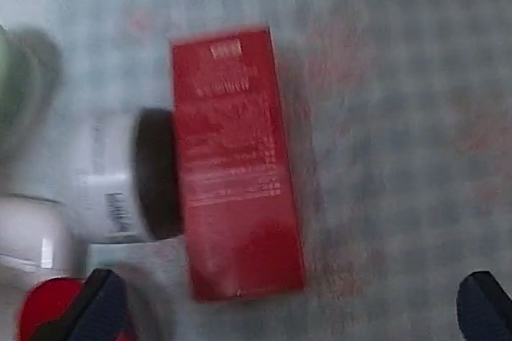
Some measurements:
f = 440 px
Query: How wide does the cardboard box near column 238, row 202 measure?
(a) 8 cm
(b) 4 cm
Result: (b) 4 cm
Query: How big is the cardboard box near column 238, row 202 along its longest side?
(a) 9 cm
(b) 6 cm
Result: (a) 9 cm
